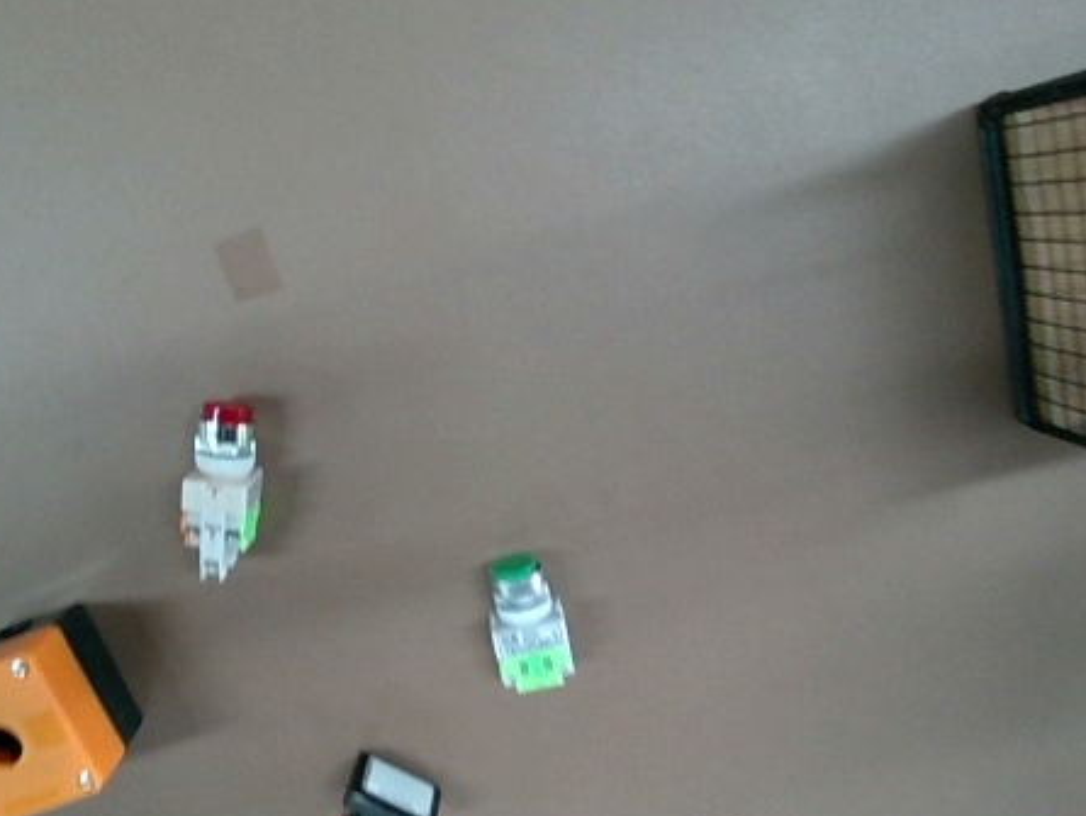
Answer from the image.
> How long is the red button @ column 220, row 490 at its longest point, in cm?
8.4 cm
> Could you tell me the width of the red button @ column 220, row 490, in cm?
3.7 cm
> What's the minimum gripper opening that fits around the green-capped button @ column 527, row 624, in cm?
3.7 cm
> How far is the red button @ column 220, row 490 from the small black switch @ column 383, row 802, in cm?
18.3 cm
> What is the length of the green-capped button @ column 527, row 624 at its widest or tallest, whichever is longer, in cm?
6.9 cm
